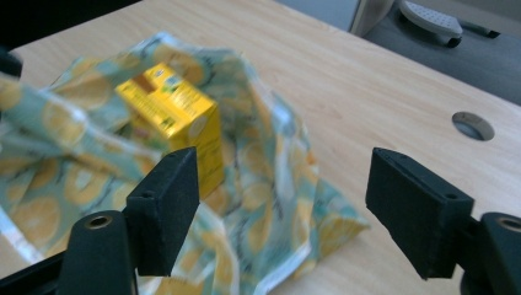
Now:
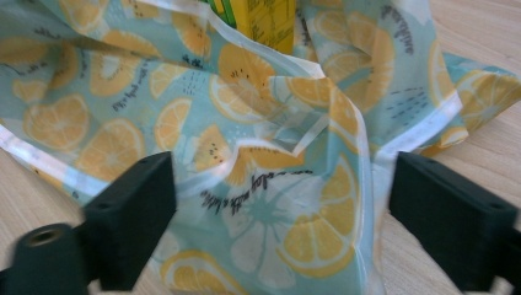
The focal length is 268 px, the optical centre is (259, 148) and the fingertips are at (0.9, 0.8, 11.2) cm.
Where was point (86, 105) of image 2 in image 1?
[59, 207]
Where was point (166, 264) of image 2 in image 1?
out of view
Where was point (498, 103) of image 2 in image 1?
[348, 234]
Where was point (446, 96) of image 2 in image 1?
[302, 244]
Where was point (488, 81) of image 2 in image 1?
[339, 222]
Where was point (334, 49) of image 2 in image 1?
[251, 180]
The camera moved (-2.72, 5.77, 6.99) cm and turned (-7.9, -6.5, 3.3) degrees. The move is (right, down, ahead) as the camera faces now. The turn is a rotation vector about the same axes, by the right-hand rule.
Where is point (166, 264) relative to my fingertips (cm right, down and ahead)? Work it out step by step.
Same point in image 1: out of view, so can't triangulate
Depth by eye ≈ 10.3 cm
Right of the camera = (x − centre x) × depth ÷ focal length = (166 − 259) × 10.3 ÷ 268 = -3.6 cm
Down from the camera = (y − centre y) × depth ÷ focal length = (264 − 148) × 10.3 ÷ 268 = 4.5 cm
Offset = (right, down, depth) − fingertips = (-3.6, 4.5, 10.3) − (0.9, 0.8, 11.2) = (-4.5, 3.7, -0.9) cm
Between the fingers? no
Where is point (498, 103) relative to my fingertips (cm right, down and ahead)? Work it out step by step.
Same point in image 1: (348, 234)
Lens distortion: small
Without the rotation = (348, 234) rotated by (7.9, 6.5, -3.3) degrees = (384, 192)
Shift in x = 384 − 498 = -114 px
Pixels from centre = 384 − 259 = 125 px
Depth = (focal length × move right − pixels from centre × move ahead) ÷ shift = (268 × (-2.72) − 125 × 6.99) ÷ (-114) = (-728.96 − 873.75) ÷ (-114) = -1602.71 ÷ (-114) = 14.1 cm
Right of the camera = (x − centre x) × depth ÷ focal length = (498 − 259) × 14.1 ÷ 268 = 12.6 cm
Down from the camera = (y − centre y) × depth ÷ focal length = (103 − 148) × 14.1 ÷ 268 = -2.4 cm
Offset = (right, down, depth) − fingertips = (12.6, -2.4, 14.1) − (0.9, 0.8, 11.2) = (11.7, -3.2, 2.9) cm
Between the fingers? no
